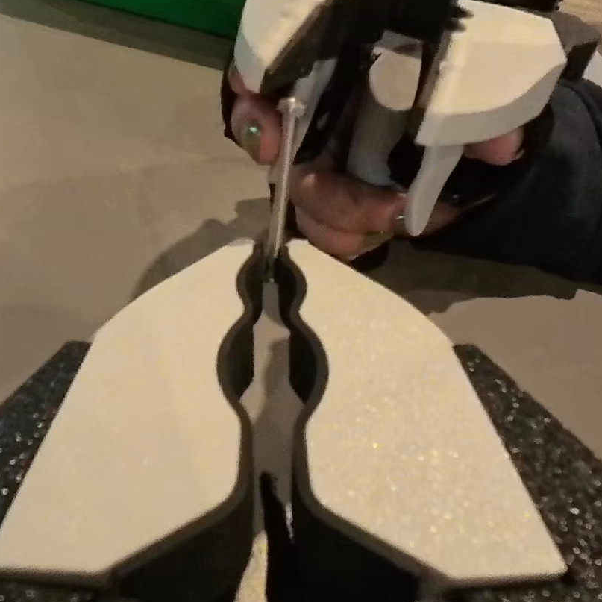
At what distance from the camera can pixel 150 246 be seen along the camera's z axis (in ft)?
0.779

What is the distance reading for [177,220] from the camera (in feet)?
0.826

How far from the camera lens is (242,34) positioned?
0.124m

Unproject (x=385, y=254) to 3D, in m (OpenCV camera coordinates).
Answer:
(0.037, -0.021, 0.268)

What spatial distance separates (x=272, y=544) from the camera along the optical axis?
170mm

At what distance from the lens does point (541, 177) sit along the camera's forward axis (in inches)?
10.03

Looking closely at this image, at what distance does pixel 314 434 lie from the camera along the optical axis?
8.1 centimetres

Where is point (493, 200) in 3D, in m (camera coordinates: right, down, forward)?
(0.080, -0.043, 0.254)

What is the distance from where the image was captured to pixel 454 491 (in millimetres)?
74

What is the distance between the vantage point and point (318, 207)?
0.218 m

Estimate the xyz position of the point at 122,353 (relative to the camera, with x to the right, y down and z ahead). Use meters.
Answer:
(-0.028, 0.008, 0.092)

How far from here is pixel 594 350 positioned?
0.258 metres
